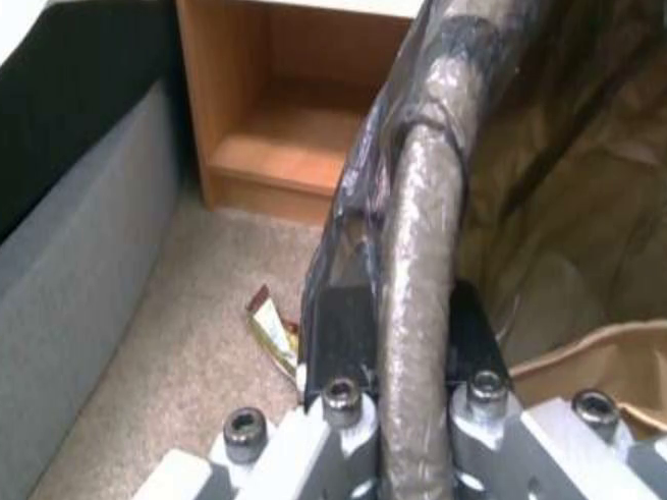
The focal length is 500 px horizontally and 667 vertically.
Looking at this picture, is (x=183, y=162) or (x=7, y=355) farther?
(x=183, y=162)

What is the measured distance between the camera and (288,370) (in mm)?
642

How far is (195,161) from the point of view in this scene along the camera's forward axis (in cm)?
87.9

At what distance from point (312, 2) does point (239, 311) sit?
1.082 ft

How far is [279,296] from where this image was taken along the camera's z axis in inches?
28.85

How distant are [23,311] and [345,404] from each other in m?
0.503

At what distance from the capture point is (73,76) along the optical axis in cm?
54.2

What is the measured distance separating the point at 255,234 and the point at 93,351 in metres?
0.289

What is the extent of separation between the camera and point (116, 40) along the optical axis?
60.0cm

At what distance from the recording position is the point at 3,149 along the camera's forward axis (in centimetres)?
46.7

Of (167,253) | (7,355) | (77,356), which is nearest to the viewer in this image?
(7,355)

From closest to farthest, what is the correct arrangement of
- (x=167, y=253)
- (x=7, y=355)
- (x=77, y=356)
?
(x=7, y=355) → (x=77, y=356) → (x=167, y=253)

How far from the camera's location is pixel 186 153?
844 mm

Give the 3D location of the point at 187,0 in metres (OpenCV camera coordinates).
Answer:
(-0.200, -0.258, 0.687)

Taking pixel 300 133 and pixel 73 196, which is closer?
pixel 73 196

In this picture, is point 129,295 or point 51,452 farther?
point 129,295

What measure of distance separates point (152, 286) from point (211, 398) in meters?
0.190

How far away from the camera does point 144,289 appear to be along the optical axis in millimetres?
733

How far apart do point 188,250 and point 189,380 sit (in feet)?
0.665

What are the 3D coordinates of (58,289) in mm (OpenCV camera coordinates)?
(-298, 32, 542)

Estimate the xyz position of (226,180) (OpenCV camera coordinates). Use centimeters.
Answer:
(-18.0, -8.8, 84.3)

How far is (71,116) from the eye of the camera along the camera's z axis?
0.550 metres

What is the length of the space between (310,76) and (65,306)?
1.988ft
